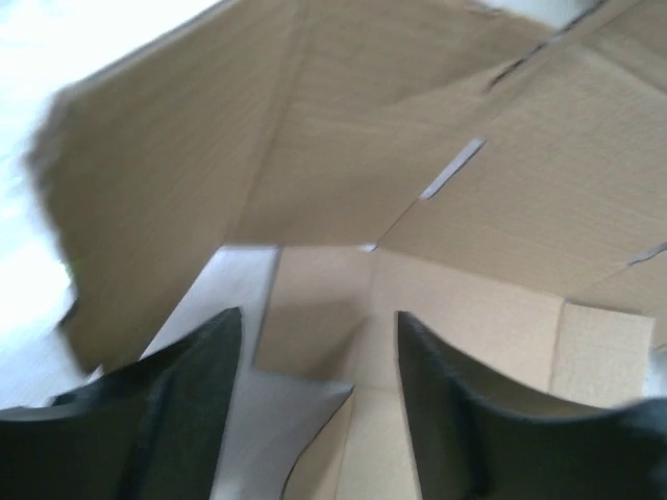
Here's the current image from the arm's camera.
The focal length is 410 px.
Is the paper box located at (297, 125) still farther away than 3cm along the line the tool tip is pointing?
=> No
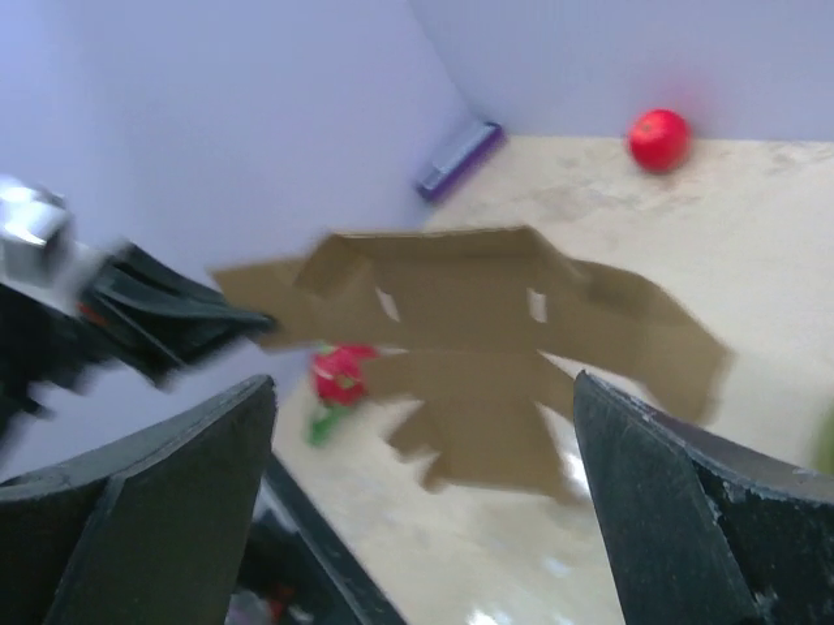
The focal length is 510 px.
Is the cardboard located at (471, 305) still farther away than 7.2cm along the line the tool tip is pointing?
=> Yes
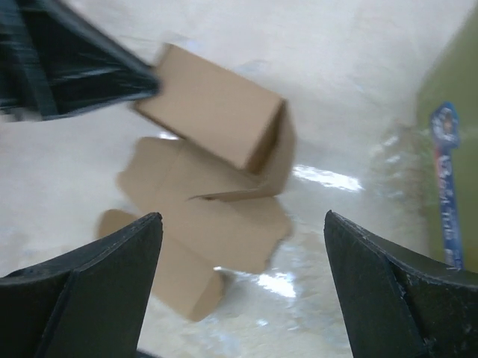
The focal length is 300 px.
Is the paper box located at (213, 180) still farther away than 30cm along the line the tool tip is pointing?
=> No
